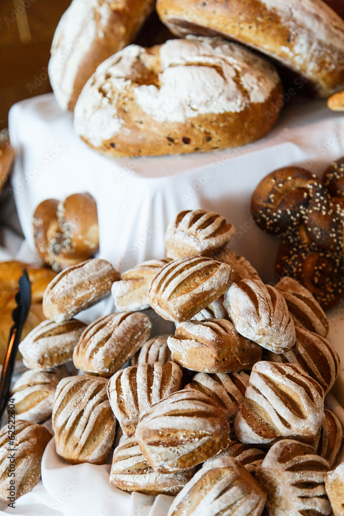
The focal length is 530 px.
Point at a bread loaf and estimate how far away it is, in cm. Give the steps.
Location: (179, 98)
Endpoints: (76, 111), (280, 86)
Span in pixels = sqrt((280 - 76)**2 + (111 - 86)**2) = 206 px
Physical span ~ 30.0 cm
Depth = focal length * physical span / span in pixels = 530 * 30.0 / 206 = 77.2 cm
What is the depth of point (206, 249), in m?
0.661
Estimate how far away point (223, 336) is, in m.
0.590
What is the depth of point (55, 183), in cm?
99.3
